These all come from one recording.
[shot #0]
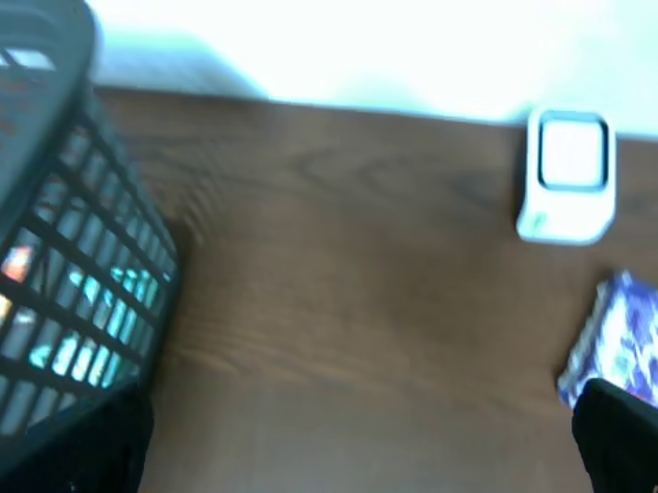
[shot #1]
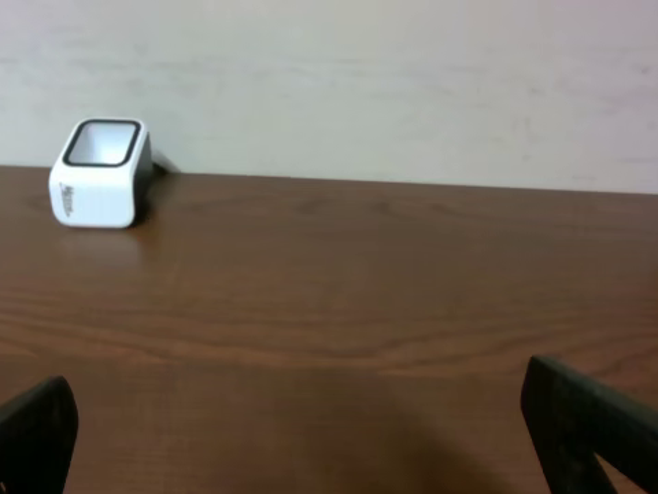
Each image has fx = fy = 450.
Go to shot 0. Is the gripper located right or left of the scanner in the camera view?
left

